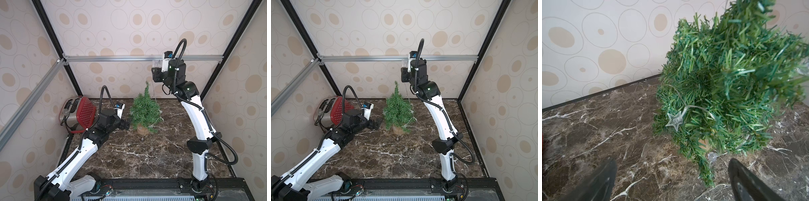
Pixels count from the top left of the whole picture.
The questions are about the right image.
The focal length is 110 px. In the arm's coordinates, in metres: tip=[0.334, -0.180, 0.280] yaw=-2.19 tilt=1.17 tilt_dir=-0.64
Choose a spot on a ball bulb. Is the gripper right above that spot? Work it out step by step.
Ball bulb: at (712, 155)
Spot straight below the gripper: (668, 190)
Error right in the picture: about 0.136 m
Error up in the picture: about 0.083 m
Picture right, in the arm's axes = (cos(yaw), sin(yaw)) = (cos(-2.19), sin(-2.19)) = (-0.580, -0.814)
Picture up, in the arm's axes = (-sin(yaw), cos(yaw)) = (0.814, -0.580)
Move = error right * picture right + error up * picture up = 0.136 * (-0.580, -0.814) + 0.083 * (0.814, -0.580) = (-0.011, -0.159) m
New position = tip + move = (0.334, -0.180) + (-0.011, -0.159) = (0.323, -0.339) m
Distance to move = sqrt((-0.011)^2 + (-0.159)^2) = 0.159 m
Lined up (within 0.02 m)? 0.159 >= 0.02, so no
